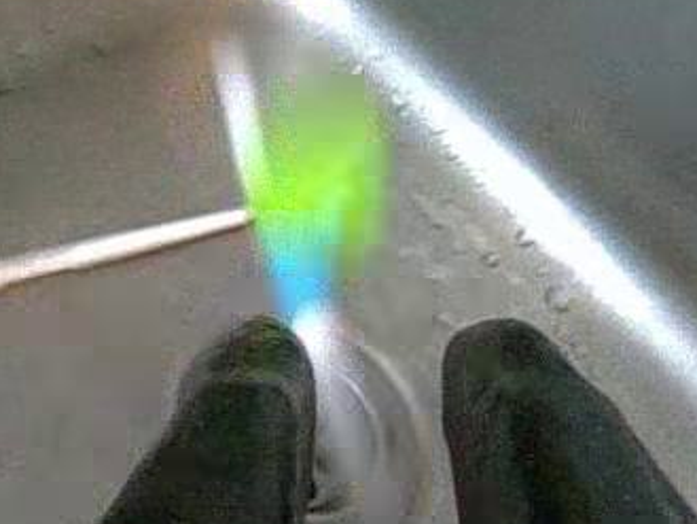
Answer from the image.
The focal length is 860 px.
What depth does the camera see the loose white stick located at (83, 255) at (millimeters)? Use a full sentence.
Measured from the camera, the loose white stick located at (83, 255) is 263mm away.
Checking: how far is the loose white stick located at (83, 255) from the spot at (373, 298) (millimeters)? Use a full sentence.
The Euclidean distance from the loose white stick located at (83, 255) to the spot at (373, 298) measures 102mm.
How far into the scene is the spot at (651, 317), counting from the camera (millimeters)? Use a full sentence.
The photo places the spot at (651, 317) at a depth of 330mm.
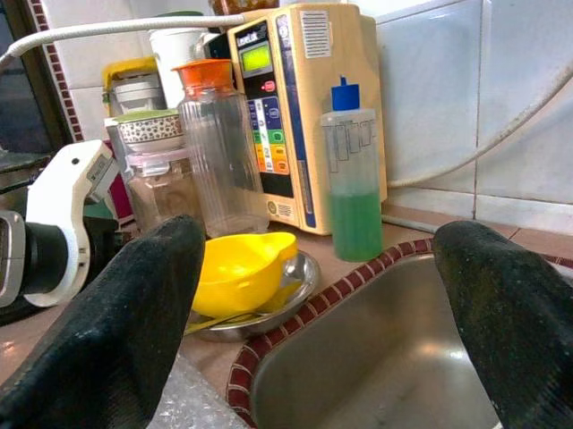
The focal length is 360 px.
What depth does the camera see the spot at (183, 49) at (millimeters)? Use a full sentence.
Measured from the camera, the spot at (183, 49) is 645mm away.
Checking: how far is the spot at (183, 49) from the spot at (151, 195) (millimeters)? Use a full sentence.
The Euclidean distance from the spot at (183, 49) to the spot at (151, 195) measures 301mm.
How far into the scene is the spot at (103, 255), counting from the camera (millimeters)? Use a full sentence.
The photo places the spot at (103, 255) at a depth of 244mm.
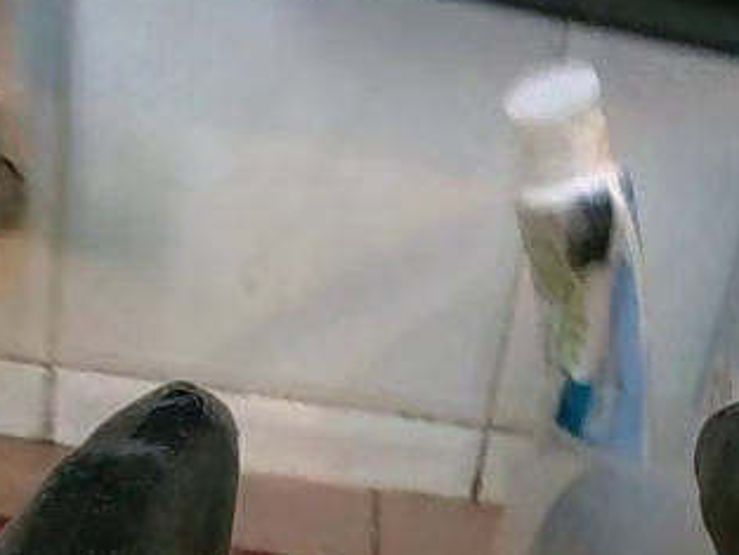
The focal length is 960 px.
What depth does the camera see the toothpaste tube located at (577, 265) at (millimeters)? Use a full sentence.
Measured from the camera, the toothpaste tube located at (577, 265) is 275mm away.
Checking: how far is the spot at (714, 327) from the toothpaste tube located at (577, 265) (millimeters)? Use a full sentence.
The Euclidean distance from the spot at (714, 327) to the toothpaste tube located at (577, 265) measures 159mm.
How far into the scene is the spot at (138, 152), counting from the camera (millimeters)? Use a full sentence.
The photo places the spot at (138, 152) at a depth of 391mm.
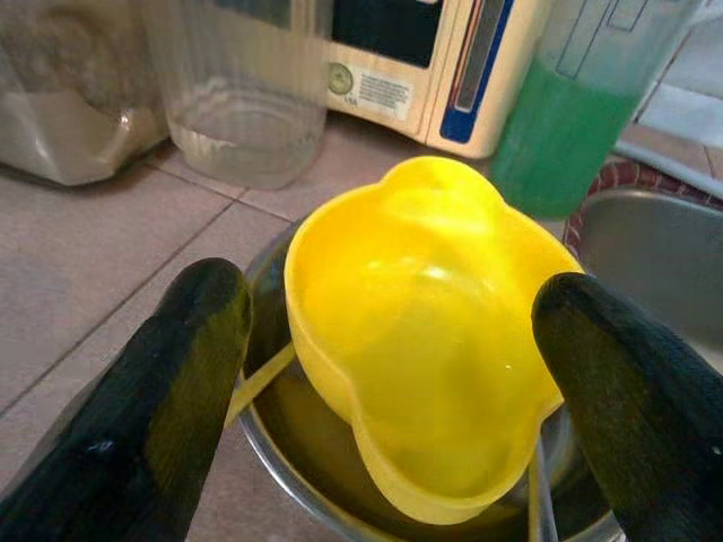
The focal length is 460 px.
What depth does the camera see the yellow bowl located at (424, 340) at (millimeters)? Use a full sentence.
Measured from the camera, the yellow bowl located at (424, 340) is 190mm away.
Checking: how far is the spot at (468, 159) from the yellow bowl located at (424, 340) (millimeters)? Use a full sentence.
The Euclidean distance from the spot at (468, 159) to the yellow bowl located at (424, 340) measures 143mm.
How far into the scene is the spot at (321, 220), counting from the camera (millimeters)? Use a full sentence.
The photo places the spot at (321, 220) at a depth of 173mm.
